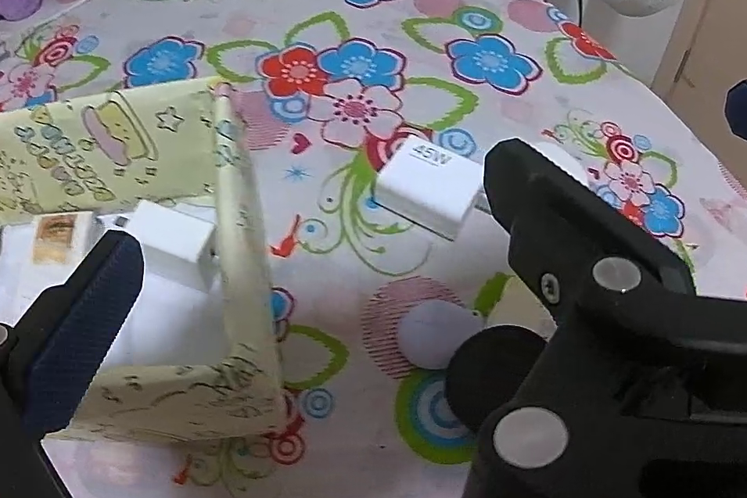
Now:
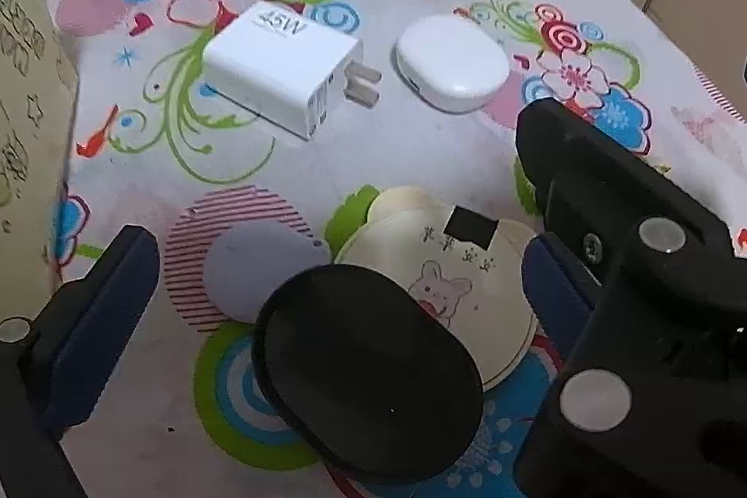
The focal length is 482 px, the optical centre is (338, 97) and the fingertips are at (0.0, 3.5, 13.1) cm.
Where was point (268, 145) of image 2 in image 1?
[426, 246]
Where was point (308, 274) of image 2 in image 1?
[481, 336]
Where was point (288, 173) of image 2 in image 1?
[443, 266]
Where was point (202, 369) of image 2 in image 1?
[400, 403]
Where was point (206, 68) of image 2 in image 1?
[376, 188]
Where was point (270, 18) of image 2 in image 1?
[422, 151]
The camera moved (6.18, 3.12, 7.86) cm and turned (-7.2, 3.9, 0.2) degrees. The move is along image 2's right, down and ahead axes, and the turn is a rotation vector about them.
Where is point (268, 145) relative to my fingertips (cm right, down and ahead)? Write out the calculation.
Same point in image 1: (426, 246)
Lens distortion: small
Corrected for the turn = (426, 246) rotated by (7.2, -3.9, -0.2) degrees = (391, 180)
Disparity in x = 391 - 268 = 123 px
Pixels from centre = 391 - 338 = 53 px
Depth = (focal length · move right - pixels from centre · move ahead) / disparity = (482 · 6.18 - 53 · 7.86) / 123 = (2978.76 - 416.58) / 123 = 2562.18 / 123 = 20.8 cm
Right of the camera = (x - centre x) · depth / focal length = (268 - 338) · 20.8 / 482 = -3.0 cm
Down from the camera = (y - centre y) · depth / focal length = (145 - 97) · 20.8 / 482 = 2.1 cm
Offset = (right, down, depth) - fingertips = (-3.0, 2.1, 20.8) - (0.0, 3.5, 13.1) = (-3.0, -1.4, 7.7) cm
Between the fingers? no
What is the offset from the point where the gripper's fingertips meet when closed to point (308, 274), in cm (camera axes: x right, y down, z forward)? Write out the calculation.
Same point in image 1: (481, 336)
Lens distortion: too large to triangulate
Depth ≈ 13.3 cm
Right of the camera ≈ -0.9 cm
Down from the camera ≈ 5.1 cm
Offset = (right, down, depth) - fingertips = (-0.9, 5.1, 13.3) - (0.0, 3.5, 13.1) = (-0.9, 1.6, 0.2) cm
Between the fingers? maybe
